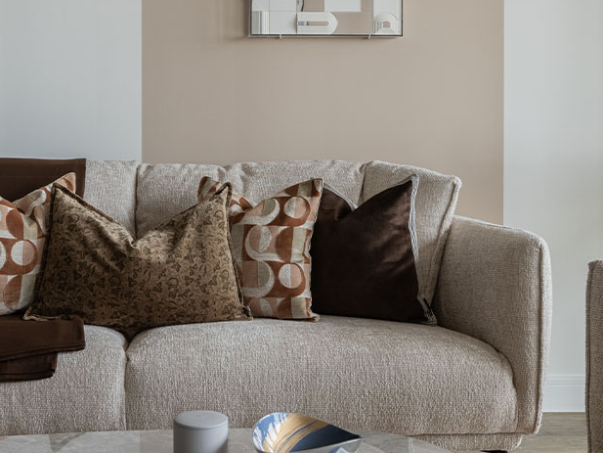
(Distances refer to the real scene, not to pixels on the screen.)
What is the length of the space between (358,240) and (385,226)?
0.29 ft

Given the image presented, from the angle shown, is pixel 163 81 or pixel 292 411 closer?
pixel 292 411

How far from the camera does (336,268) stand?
2665 millimetres

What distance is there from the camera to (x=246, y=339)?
91.6 inches

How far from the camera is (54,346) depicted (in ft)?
7.34

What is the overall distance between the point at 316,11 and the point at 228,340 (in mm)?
1410

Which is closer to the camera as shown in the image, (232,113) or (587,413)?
(587,413)

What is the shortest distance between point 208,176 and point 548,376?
1.48 meters

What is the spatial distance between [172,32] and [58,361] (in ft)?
4.69

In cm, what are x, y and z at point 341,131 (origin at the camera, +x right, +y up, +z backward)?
(14, 34, -333)

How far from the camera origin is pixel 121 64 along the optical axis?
3254mm

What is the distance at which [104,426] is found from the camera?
2221 mm

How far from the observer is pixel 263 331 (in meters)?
2.38

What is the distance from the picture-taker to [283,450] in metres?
1.43

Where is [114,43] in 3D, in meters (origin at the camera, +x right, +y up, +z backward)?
(-0.66, 0.64, -3.25)

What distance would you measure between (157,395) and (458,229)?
1.03m

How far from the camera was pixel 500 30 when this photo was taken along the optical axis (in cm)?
332

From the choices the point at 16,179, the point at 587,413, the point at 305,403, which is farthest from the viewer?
the point at 16,179

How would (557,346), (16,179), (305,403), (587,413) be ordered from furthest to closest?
(557,346), (16,179), (305,403), (587,413)

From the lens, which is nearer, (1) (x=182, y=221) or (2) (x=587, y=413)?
(2) (x=587, y=413)

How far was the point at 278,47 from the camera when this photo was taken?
3277mm

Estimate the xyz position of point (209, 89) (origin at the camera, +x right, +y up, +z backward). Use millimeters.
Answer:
(-326, 487, -3281)

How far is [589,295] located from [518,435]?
58 cm
